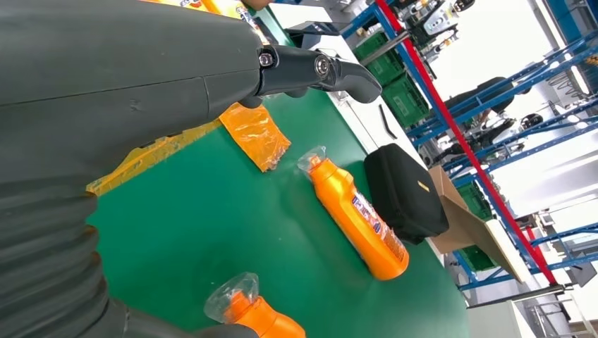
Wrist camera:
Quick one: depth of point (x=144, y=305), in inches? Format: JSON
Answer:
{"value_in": 10.1}
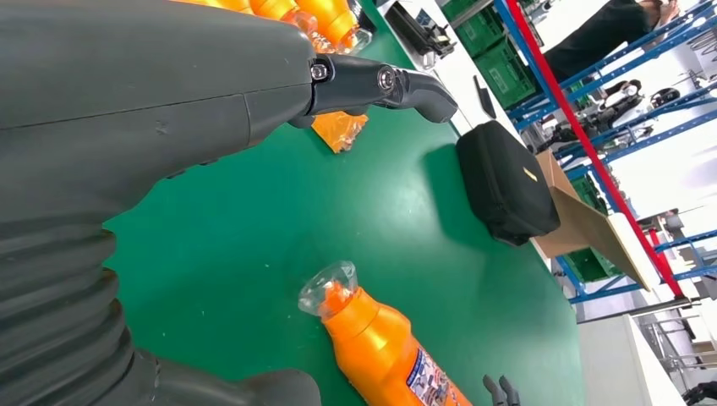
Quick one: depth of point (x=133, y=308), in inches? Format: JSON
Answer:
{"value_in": 8.8}
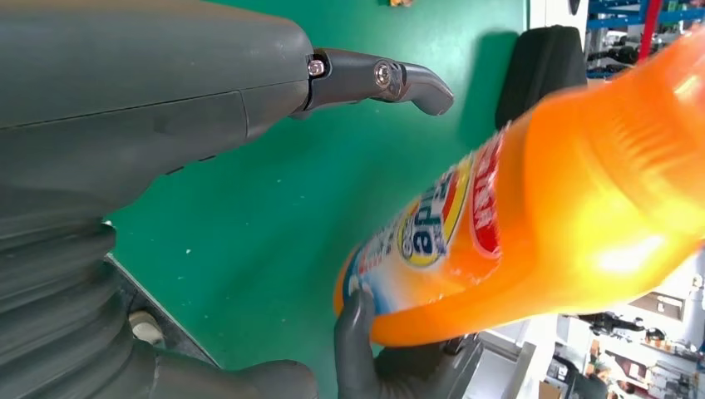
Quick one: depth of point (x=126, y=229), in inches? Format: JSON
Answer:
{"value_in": 8.0}
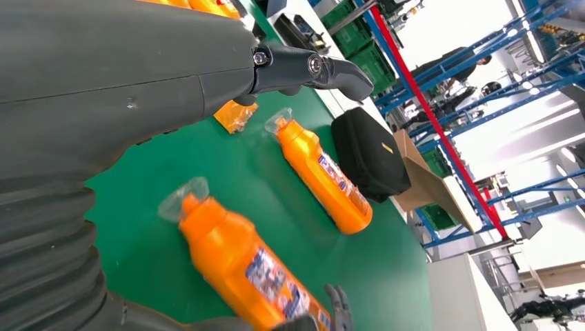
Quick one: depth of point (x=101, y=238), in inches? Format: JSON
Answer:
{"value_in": 10.2}
